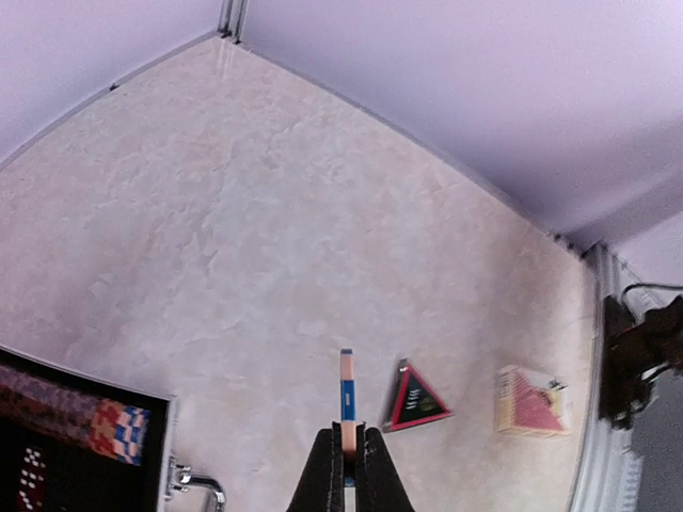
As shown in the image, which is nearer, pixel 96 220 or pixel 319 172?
pixel 96 220

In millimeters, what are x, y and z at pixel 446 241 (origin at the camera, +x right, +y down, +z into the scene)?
(118, -17, 418)

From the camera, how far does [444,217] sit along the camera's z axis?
0.438 m

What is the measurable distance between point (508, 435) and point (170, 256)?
357 millimetres

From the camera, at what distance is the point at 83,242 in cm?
28.2

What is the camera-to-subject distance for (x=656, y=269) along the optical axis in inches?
20.02

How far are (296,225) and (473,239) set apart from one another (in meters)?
0.214

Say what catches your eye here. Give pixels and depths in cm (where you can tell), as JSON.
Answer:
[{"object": "red card deck", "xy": [530, 401], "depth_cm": 31.8}, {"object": "blue-and-white striped poker chip", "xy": [346, 389]}, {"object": "dark red-rimmed triangle", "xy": [416, 397], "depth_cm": 29.9}]

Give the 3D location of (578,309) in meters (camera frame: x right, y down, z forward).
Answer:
(0.320, 0.072, 0.440)

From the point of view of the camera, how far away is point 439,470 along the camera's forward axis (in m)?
0.279

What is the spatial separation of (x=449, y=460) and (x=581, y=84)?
0.473 m

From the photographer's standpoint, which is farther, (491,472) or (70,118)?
(70,118)

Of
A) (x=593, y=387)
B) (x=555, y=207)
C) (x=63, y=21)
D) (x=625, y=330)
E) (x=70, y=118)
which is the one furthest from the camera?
(x=555, y=207)

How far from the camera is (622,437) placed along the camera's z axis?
13.74 inches

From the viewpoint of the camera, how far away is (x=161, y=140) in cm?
36.7

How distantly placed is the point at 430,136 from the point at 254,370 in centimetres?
44.8

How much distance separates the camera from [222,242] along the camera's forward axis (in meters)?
0.329

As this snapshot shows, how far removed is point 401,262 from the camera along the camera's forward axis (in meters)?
0.380
